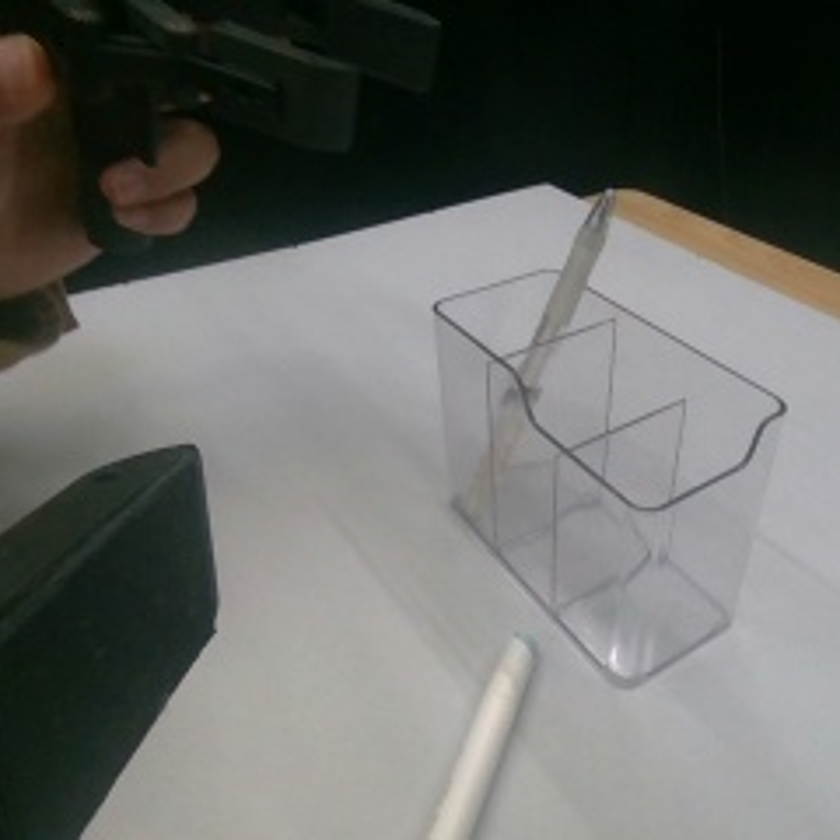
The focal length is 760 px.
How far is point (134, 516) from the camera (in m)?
0.08
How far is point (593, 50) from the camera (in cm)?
123.4
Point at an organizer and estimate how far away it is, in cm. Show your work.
Location: (663, 449)
Opposite edges: (467, 295), (739, 587)
Apparent span = sqrt((739 - 467)^2 + (587 - 295)^2) = 399 px
True span: about 15.1 cm
Depth = focal length * true span / apparent span = 760 * 15.1 / 399 = 28.8 cm
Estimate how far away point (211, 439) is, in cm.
39.7
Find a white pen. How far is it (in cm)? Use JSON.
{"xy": [495, 719], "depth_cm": 25.1}
